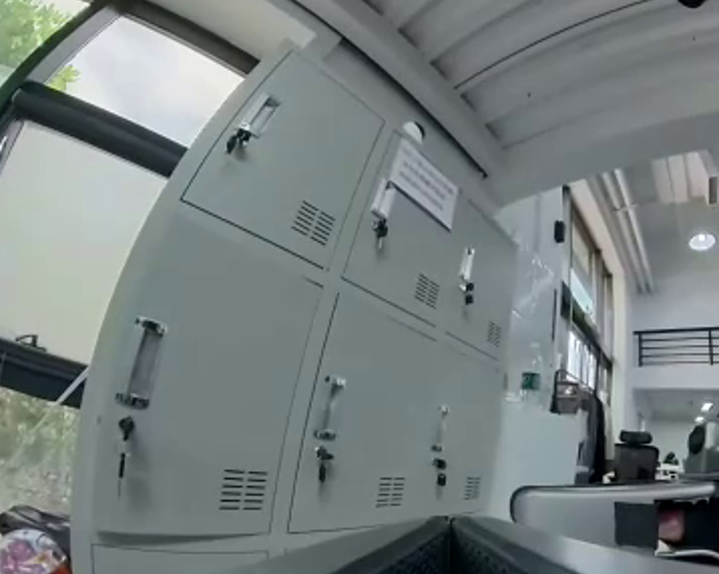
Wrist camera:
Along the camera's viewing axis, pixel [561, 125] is 147 cm out.
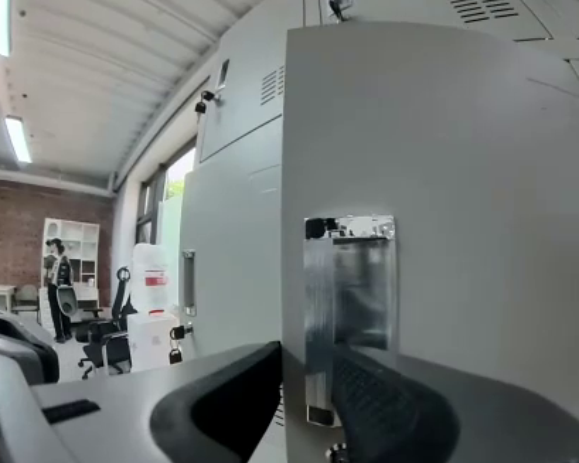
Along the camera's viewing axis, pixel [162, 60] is 146 cm out.
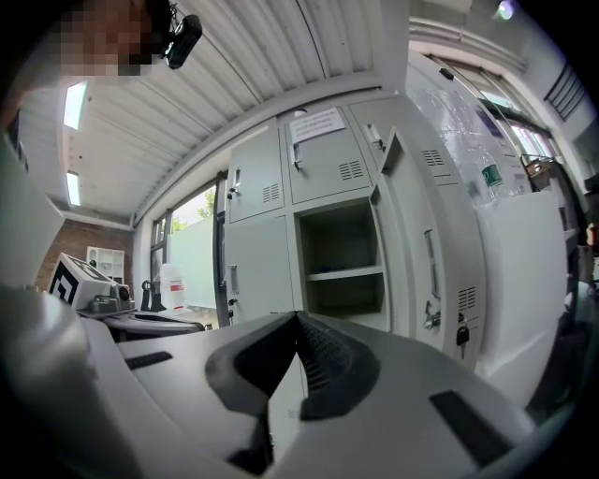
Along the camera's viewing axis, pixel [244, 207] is 54 cm out.
